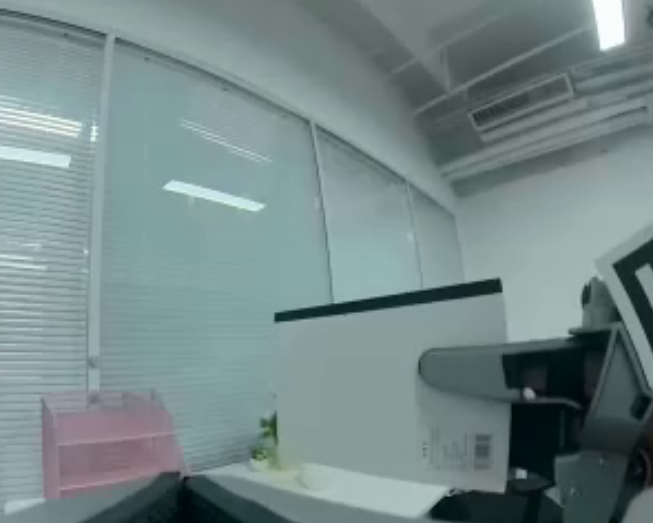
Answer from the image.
Checking: how far is the spot at pixel (384, 375) from my camera right now (metres)? Reply in plain English.
Answer: Somewhere near 0.262m.
Distance of the spot at (231, 267) from the lens (metres)? Reply in plain English.
Answer: I'd estimate 1.191m.
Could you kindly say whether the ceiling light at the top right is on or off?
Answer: It is on.
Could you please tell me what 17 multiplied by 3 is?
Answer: It is 51.
How far back from the lens is the spot at (481, 464) (metres)? Reply in plain English.
Answer: The depth is 0.218m.
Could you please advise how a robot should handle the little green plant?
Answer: Grip it gently by its base and keep it upright, avoiding the leaves.
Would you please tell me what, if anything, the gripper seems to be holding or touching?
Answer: It's hard to be sure, but the grey gripper on the right seems to be at the edge of a large pale panel with a barcode.
Measured from the camera, is the spot at (430, 475) farther than the spot at (89, 65)? Write 1 for yes and 0 for no.
Answer: 0
